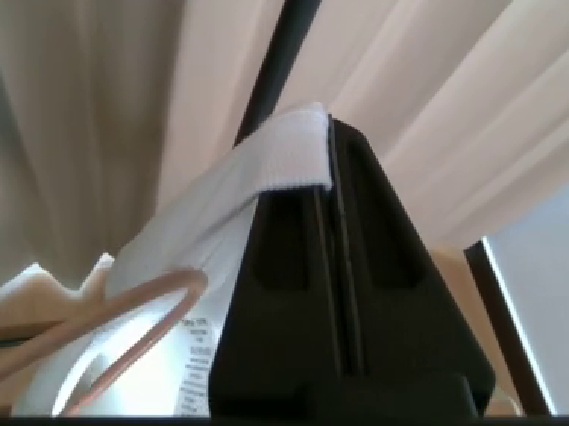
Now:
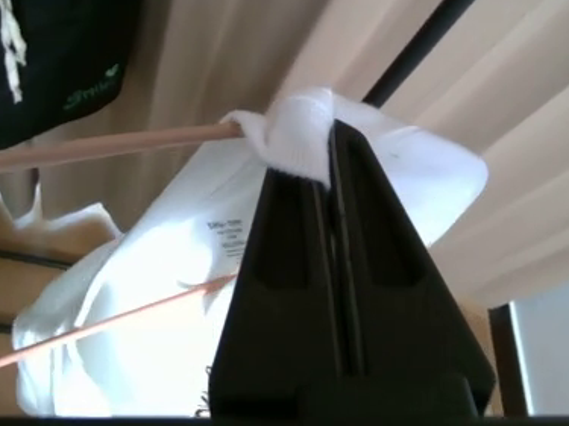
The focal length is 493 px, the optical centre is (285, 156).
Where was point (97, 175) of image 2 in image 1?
[18, 241]
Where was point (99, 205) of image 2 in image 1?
[35, 264]
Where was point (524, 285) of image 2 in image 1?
[493, 221]
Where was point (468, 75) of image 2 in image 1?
[368, 51]
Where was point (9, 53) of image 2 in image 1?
out of view
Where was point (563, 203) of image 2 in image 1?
[506, 143]
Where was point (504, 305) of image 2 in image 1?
[477, 242]
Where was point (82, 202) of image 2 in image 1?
[15, 266]
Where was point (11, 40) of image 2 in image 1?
out of view
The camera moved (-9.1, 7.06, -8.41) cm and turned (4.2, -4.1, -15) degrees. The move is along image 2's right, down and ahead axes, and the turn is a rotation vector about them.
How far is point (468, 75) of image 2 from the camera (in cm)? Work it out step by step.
Same point in image 1: (368, 51)
Lens distortion: small
Corrected for the turn = (368, 51) rotated by (-4.2, 4.1, 15) degrees = (423, 116)
Disparity in x = 423 − 468 = -45 px
Pixels from centre = 423 − 285 = 138 px
Depth = (focal length × move right − pixels from centre × move ahead) ÷ disparity = (493 × (-9.1) − 138 × (-8.41)) ÷ (-45) = (-4486.3 − (-1160.58)) ÷ (-45) = -3325.72 ÷ (-45) = 73.9 cm
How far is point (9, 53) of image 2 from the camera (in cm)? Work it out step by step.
Same point in image 1: out of view, so can't triangulate
Depth ≈ 49.3 cm
